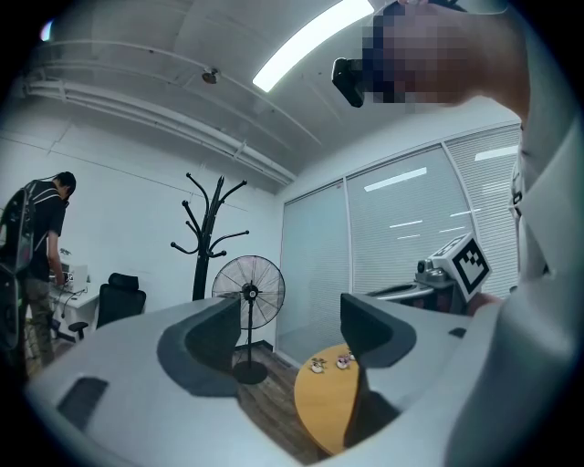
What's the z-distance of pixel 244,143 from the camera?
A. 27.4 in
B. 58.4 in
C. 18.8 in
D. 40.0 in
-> B
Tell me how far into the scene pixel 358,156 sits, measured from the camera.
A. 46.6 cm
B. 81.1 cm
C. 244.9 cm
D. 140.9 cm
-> D
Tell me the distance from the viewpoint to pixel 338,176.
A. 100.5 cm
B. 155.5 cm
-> B
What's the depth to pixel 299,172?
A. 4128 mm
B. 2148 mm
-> B
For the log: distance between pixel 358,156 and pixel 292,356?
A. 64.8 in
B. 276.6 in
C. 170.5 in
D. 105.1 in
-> D
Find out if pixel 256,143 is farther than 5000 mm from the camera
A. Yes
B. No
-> B
